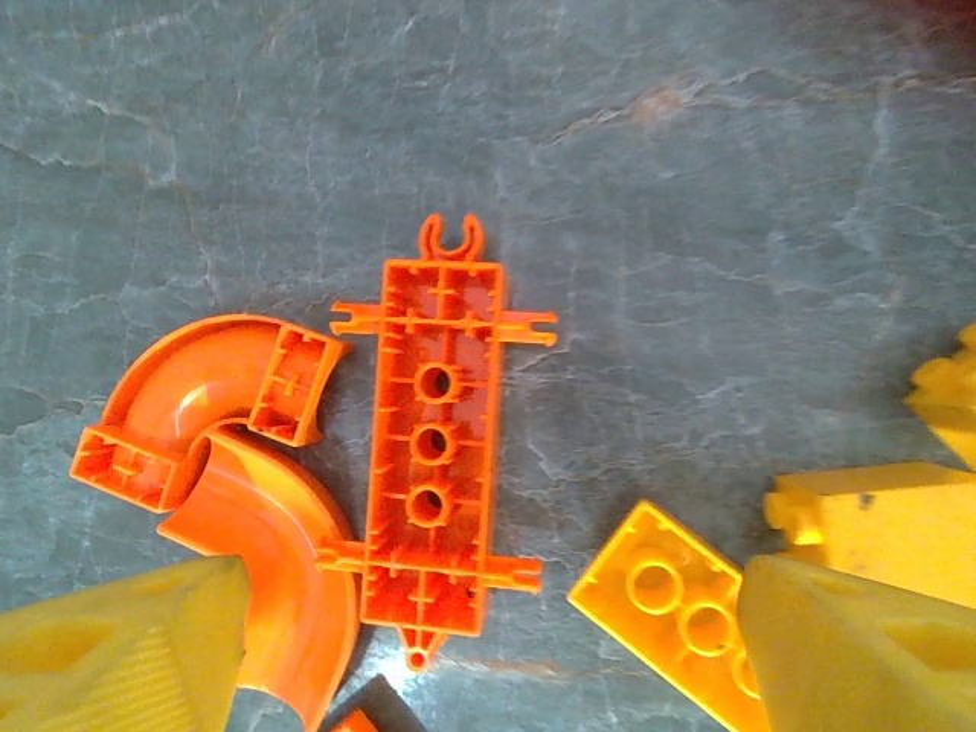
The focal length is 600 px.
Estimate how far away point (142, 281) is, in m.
0.19
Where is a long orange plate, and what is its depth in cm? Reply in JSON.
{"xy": [435, 456], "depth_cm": 15.8}
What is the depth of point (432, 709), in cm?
17.5
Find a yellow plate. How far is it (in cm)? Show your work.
Position in the image: (671, 597)
Endpoints: (658, 673), (739, 572)
Size in pixels = sqrt((739 - 658)^2 + (673 - 572)^2) = 129 px
Physical size: about 3.2 cm
Distance from the camera = focal length * physical size / size in pixels = 600 * 3.2 / 129 = 14.9 cm
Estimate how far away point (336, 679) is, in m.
0.16
